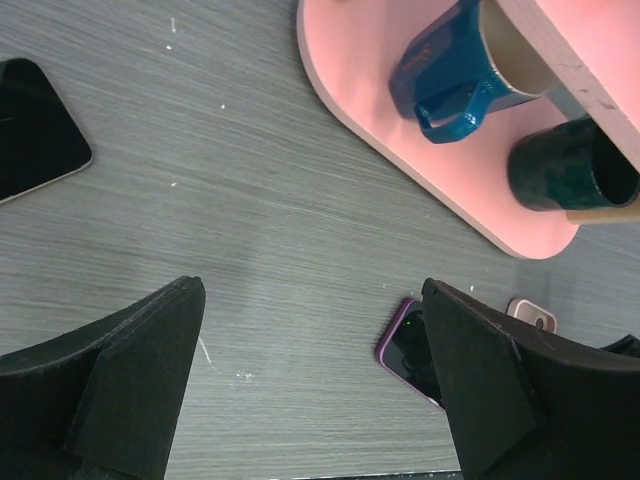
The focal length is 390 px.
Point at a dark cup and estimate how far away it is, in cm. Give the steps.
Pixel: (565, 167)
Endpoints: (569, 122), (576, 209)
Span in pixels = sqrt((576 - 569)**2 + (209 - 122)**2) = 87 px
Real span ~ 7.9 cm
Distance from the camera = focal length * real span / span in pixels = 390 * 7.9 / 87 = 35.4 cm
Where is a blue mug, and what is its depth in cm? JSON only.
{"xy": [470, 67], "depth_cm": 24.8}
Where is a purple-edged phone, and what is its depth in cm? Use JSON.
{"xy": [403, 352], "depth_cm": 36.6}
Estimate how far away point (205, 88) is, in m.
0.298
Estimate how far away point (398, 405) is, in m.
0.371
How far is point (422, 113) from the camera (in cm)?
29.8
